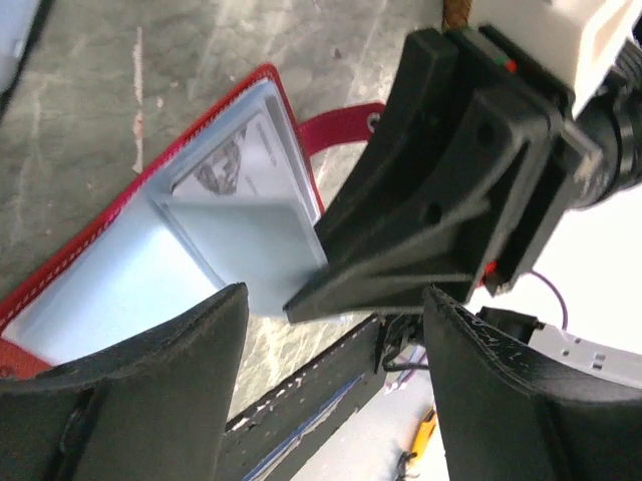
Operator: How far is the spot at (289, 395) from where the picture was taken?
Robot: 33.4 cm
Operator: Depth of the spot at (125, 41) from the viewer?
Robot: 14.7 cm
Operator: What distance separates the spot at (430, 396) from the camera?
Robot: 85.6 cm
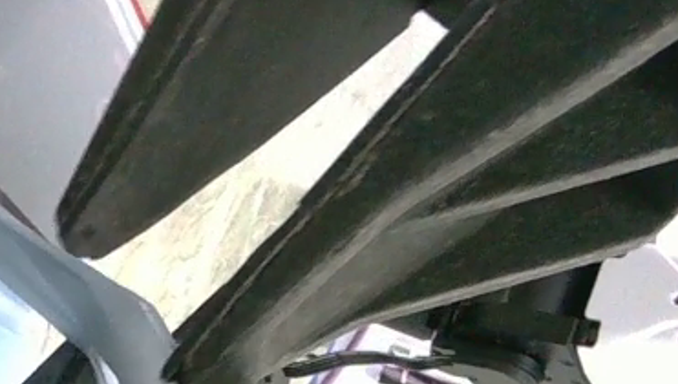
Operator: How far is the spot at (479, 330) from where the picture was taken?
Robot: 41.6 cm
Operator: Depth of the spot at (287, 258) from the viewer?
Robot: 9.5 cm
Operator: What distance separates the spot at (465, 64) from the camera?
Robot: 8.7 cm
